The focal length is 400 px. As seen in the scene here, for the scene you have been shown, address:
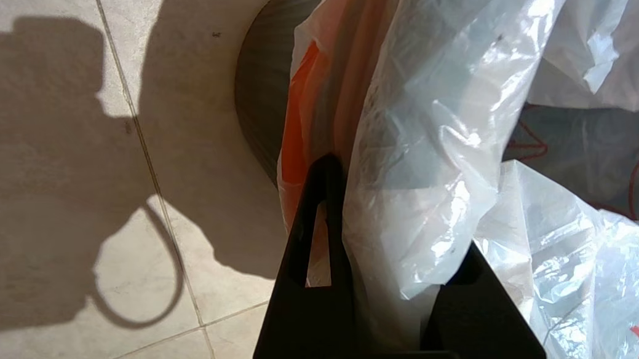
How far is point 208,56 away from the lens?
325mm

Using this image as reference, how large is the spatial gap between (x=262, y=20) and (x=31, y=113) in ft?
0.595

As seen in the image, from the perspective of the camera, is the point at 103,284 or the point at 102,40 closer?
the point at 102,40

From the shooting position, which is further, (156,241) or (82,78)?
(156,241)

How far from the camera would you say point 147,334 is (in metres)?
0.355

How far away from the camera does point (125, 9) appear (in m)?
0.295

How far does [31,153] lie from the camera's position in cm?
29.2

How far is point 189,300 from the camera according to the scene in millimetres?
363

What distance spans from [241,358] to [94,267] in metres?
0.164

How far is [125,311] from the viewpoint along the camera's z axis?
1.126 ft

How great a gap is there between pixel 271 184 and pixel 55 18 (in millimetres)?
201

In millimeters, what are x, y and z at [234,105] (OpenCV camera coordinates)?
(-73, -62, 340)

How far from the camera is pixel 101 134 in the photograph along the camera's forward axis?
307mm

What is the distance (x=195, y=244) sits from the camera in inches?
13.91

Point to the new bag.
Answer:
(428, 160)

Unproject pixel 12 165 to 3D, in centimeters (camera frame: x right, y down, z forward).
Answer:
(-22.0, -1.0, 28.9)

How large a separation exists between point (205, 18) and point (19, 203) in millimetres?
196
